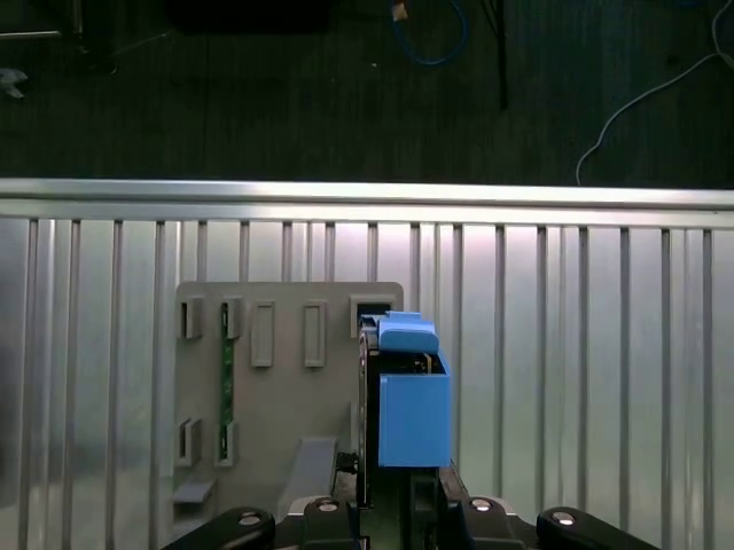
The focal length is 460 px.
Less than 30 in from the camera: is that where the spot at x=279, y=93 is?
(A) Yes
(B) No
B
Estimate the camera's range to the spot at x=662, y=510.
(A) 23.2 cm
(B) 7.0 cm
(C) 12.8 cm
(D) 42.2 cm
D
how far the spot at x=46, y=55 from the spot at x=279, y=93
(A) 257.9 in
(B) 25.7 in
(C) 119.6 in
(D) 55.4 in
B
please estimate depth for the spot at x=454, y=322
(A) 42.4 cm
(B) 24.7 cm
A
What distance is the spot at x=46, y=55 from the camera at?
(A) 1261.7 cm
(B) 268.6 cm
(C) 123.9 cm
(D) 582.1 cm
C
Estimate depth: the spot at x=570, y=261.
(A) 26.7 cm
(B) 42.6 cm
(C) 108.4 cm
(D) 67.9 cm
B
